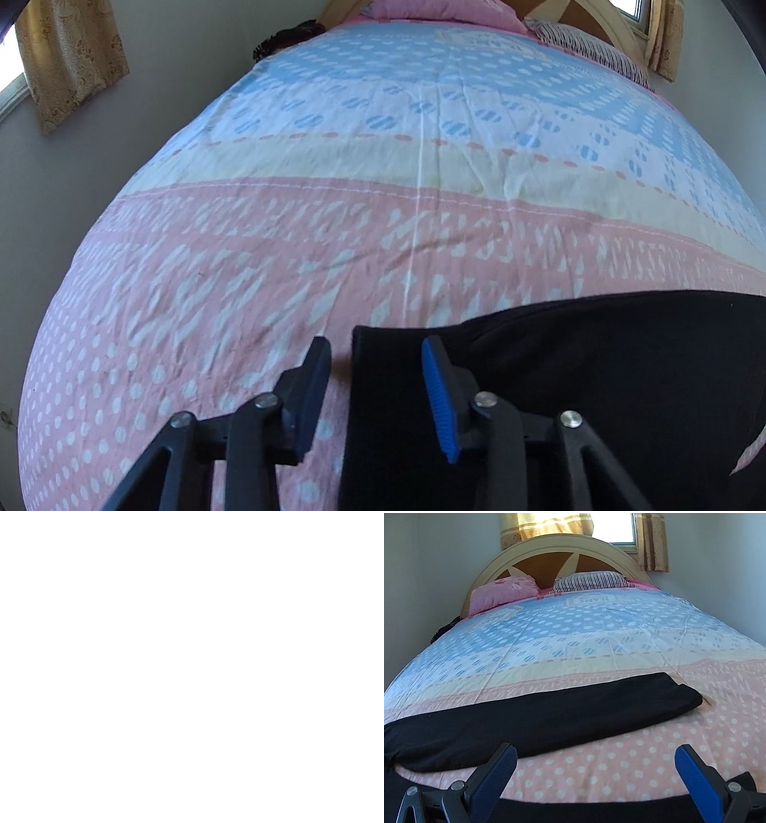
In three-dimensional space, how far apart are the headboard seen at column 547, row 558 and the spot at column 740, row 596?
That's roughly 66.7 inches.
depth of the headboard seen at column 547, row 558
Approximately 60.4 inches.
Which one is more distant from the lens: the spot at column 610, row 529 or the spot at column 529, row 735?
I'd go with the spot at column 610, row 529.
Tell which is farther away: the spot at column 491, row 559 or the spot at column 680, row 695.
The spot at column 491, row 559 is farther.
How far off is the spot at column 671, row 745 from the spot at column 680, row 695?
Straight line: 3.6 inches.
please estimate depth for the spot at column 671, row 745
Around 7.6 inches.
